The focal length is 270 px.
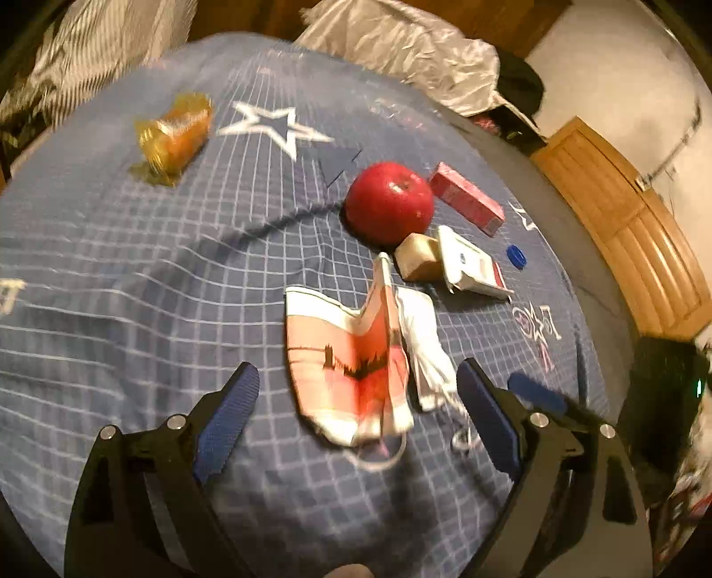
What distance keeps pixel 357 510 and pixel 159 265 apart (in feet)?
0.56

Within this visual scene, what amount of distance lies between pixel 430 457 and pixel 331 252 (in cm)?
15.2

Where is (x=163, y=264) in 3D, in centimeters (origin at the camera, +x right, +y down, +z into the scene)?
(-11.2, -1.8, 12.7)

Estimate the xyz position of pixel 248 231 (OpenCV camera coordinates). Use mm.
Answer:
(-72, -42, 167)

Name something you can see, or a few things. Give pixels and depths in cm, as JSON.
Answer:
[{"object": "crushed paper cup", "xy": [347, 360], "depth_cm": 13.5}]

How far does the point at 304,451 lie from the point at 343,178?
24.3cm

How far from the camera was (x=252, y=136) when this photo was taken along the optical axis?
9.24 inches

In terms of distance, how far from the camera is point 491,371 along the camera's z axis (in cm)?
20.3

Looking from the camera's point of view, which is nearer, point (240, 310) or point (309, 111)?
point (240, 310)

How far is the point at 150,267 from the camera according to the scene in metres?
0.12

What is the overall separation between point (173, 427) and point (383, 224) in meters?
0.19

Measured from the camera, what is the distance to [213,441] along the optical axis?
6.7cm

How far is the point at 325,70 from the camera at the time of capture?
0.53 meters

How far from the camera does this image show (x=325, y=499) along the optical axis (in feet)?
0.35

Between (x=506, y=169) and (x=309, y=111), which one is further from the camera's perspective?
(x=506, y=169)

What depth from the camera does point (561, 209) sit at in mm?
915

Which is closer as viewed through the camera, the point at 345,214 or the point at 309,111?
the point at 345,214

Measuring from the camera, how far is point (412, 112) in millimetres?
590
